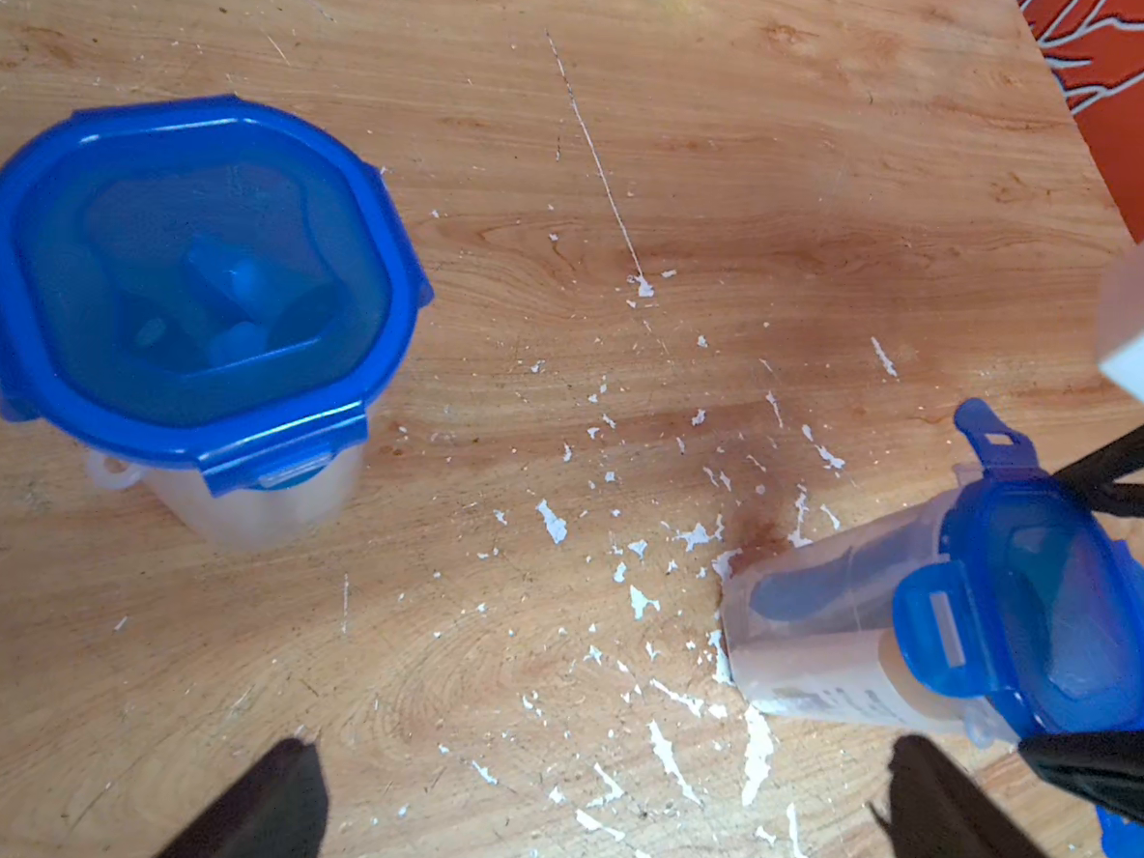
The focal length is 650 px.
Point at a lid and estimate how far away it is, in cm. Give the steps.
Location: (199, 289)
Opposite edges: (125, 458), (255, 104)
Size in the image = √((255 − 125)² + (458 − 104)²) = 377 px
Actual size ≈ 8.4 cm
Distance = focal length × actual size ÷ size in the image = 650 × 8.4 ÷ 377 = 14.5 cm
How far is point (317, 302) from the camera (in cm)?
14.9
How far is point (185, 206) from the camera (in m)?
0.145
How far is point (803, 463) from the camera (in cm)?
37.3
